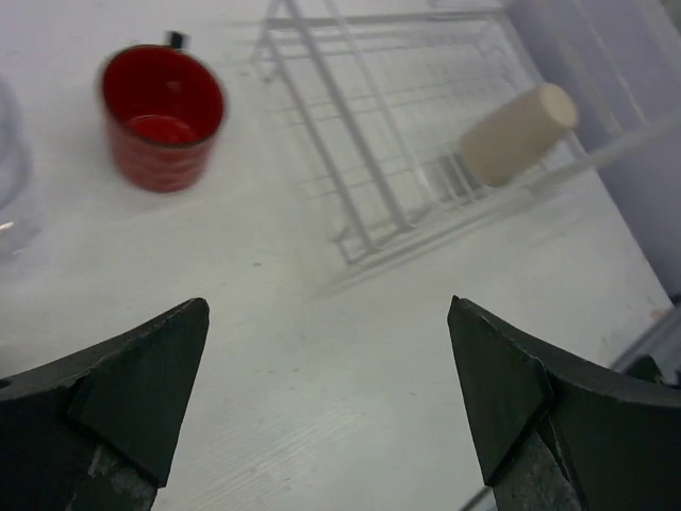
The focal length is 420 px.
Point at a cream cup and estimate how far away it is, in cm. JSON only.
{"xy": [518, 133], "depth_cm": 44.3}
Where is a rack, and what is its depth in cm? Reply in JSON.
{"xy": [374, 138], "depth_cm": 48.3}
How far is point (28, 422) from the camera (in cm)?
6.5
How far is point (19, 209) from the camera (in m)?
0.307
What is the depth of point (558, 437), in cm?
8.0
